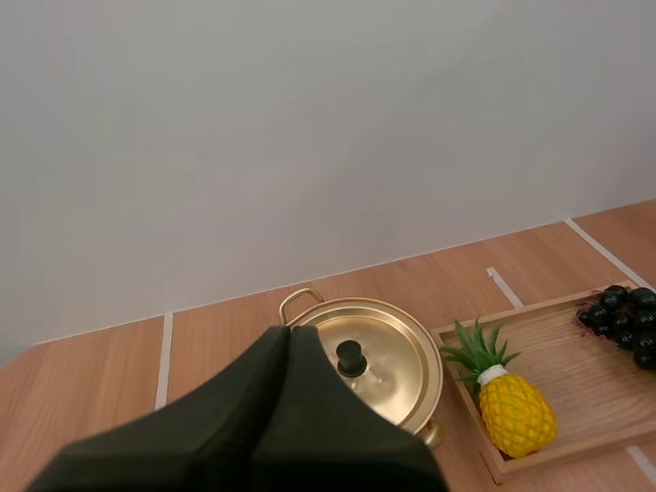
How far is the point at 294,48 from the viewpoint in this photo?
0.38m

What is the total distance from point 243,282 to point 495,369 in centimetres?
33.6

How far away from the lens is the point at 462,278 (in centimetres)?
55.3

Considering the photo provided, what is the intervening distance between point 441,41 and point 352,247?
0.906 ft

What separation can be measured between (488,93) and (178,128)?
0.34 m

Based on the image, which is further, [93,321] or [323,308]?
[93,321]

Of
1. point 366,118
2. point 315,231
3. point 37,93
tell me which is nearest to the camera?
point 37,93

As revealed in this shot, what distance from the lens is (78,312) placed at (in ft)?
1.72

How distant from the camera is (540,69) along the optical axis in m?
0.45

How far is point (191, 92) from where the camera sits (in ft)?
1.26

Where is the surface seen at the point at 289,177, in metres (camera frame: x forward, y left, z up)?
(0.470, 0.050, 0.073)

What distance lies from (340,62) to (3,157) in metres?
0.34

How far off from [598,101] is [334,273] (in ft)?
1.34

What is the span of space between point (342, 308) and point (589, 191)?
432mm

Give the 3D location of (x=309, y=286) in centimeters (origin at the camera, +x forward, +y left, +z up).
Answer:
(57.4, 3.4, -6.6)

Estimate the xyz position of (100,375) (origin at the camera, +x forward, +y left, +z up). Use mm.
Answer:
(493, 288, -169)

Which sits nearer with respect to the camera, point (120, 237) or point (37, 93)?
point (37, 93)

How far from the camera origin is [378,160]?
18.97 inches

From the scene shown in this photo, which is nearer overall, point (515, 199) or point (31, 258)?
point (31, 258)

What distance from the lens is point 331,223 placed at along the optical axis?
52.6cm

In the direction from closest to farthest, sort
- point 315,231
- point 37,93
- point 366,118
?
point 37,93
point 366,118
point 315,231

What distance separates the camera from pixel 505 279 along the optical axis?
543 mm

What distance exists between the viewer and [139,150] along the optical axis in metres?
0.41
